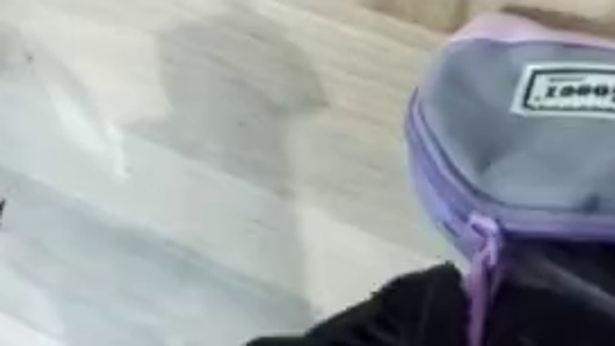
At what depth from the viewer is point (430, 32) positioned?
32.2 centimetres

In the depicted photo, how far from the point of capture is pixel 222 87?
38.4cm

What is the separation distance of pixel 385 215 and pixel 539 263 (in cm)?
13.5

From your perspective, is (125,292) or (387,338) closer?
(387,338)

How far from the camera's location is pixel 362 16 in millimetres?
337

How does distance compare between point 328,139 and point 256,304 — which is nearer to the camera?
point 328,139

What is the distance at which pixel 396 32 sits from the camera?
330mm

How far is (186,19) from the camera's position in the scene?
0.386 metres

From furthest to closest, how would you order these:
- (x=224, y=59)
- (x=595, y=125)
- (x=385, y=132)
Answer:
(x=224, y=59) > (x=385, y=132) > (x=595, y=125)

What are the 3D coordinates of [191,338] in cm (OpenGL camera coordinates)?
(-5.8, -8.4, -43.2)

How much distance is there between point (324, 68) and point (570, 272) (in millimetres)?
162

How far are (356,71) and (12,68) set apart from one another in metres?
0.197

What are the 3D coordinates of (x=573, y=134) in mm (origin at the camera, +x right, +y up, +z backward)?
(74, 11, -223)

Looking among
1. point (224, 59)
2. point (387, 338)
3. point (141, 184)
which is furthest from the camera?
point (141, 184)

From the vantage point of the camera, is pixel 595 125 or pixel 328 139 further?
pixel 328 139

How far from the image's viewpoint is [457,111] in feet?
0.773

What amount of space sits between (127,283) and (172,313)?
3.0 centimetres

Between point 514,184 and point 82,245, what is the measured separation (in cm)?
29.7

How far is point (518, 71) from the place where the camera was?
0.799 feet

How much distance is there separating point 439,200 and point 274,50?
159 mm

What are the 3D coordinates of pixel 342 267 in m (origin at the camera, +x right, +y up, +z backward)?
(0.016, -0.042, -0.370)

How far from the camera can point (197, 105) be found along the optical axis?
0.394m

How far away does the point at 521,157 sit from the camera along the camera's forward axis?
22.1 cm
